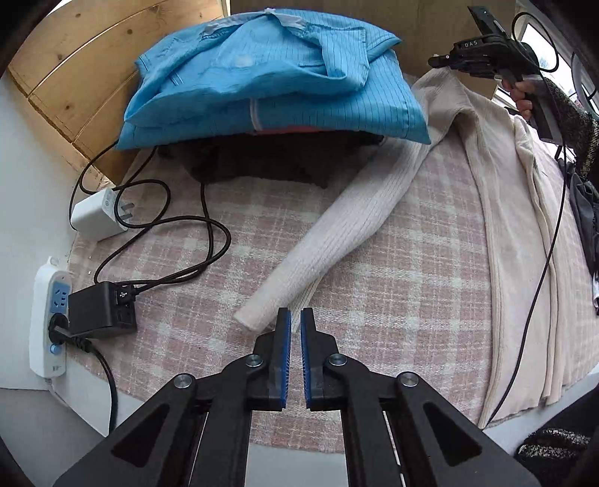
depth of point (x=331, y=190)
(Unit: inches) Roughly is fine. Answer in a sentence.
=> From the viewpoint of this photo, point (x=331, y=190) is 8 inches away.
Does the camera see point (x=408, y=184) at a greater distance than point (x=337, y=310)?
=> yes
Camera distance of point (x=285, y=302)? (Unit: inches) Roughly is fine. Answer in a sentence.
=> Point (x=285, y=302) lies at roughly 6 inches from the camera.
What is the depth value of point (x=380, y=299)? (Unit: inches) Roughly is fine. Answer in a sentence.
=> The depth of point (x=380, y=299) is 7 inches.
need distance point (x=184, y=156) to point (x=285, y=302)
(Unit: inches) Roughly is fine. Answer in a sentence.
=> From point (x=184, y=156) to point (x=285, y=302) it is 6 inches.
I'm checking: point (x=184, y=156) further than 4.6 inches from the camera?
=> yes
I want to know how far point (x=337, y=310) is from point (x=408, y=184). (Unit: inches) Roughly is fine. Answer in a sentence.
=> As the crow flies, point (x=337, y=310) to point (x=408, y=184) is 5 inches.
